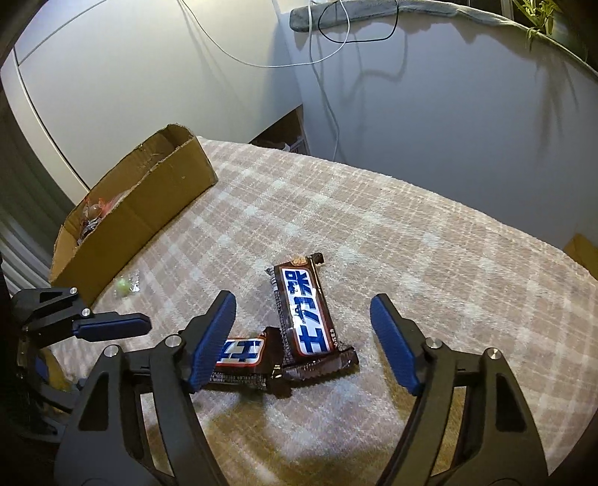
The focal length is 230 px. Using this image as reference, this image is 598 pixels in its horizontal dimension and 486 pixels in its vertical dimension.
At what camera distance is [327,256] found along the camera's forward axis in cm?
16.2

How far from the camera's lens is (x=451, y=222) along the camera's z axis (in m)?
0.152

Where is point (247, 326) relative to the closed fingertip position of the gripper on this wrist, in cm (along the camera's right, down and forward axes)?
(-3.6, 2.3, 1.4)

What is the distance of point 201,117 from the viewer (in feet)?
1.423

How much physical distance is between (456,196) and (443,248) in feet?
1.818

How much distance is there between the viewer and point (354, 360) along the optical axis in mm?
106

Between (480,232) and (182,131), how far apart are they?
0.351m

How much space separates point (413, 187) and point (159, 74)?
0.483 metres

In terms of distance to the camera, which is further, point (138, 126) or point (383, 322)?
point (138, 126)

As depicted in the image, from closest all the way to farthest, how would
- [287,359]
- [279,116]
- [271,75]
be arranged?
[287,359], [271,75], [279,116]

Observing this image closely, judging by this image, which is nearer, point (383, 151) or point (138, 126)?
point (138, 126)

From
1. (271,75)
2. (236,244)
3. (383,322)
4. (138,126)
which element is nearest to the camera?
(383,322)

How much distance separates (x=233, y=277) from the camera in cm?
17.0

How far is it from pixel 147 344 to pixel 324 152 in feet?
2.551

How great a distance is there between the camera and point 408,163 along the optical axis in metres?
0.594

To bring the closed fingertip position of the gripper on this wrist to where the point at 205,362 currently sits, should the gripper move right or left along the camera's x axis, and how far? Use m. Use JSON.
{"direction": "left", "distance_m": 0.036}

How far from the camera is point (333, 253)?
16.2 centimetres

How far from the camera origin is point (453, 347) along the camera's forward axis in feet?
0.337

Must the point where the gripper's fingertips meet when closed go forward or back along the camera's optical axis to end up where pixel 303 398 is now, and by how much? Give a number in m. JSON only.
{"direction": "back", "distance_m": 0.021}

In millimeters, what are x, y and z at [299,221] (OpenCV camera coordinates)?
(-1, -13, 187)

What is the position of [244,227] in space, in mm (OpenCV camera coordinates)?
(-49, -9, 198)

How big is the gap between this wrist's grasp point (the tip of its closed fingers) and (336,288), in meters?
0.028

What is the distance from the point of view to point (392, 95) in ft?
1.533

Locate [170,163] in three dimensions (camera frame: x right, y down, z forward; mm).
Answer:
(-131, -75, 198)

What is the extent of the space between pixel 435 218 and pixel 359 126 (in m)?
0.553

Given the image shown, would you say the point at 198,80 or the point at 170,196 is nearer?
the point at 170,196

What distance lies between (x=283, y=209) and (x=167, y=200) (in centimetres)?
13.0
